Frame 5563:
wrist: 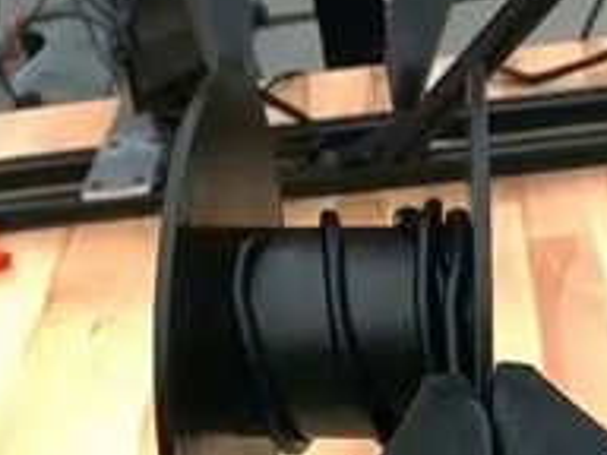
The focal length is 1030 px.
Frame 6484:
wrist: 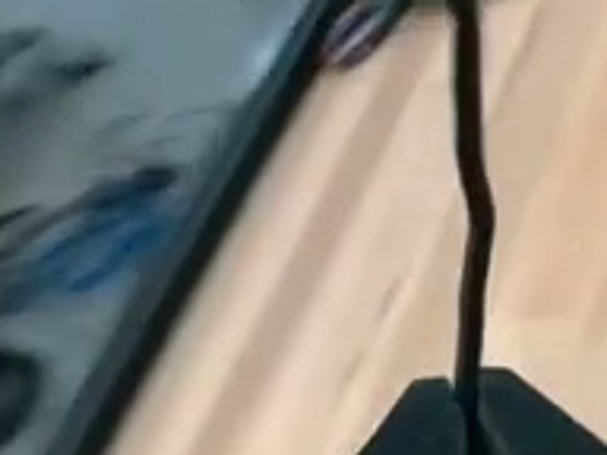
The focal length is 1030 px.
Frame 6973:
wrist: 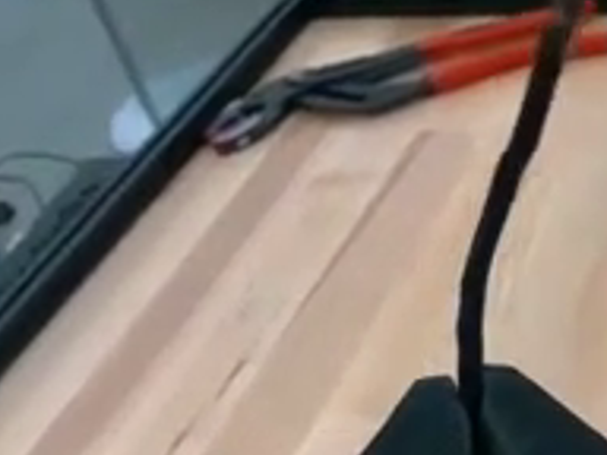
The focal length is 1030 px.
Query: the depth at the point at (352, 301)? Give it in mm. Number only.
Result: 505
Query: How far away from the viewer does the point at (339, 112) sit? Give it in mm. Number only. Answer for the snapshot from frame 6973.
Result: 640
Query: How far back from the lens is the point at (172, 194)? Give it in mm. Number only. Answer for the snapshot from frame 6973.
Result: 634
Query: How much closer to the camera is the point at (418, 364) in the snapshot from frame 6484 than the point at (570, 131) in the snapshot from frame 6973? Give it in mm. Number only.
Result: 127
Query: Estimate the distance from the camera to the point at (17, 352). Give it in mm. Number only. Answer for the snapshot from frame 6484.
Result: 2147
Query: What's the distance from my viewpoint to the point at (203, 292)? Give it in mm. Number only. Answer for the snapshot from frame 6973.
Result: 550
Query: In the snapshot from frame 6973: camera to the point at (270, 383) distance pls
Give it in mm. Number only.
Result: 481
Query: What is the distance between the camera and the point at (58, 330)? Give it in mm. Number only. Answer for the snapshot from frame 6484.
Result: 2162
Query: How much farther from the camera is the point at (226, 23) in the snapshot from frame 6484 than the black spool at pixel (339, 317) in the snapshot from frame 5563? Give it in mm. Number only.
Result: 2515
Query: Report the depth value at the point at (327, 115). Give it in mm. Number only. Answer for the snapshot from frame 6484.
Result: 593
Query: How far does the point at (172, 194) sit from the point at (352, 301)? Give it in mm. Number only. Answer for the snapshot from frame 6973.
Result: 175
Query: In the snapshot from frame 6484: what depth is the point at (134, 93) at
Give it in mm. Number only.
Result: 2689
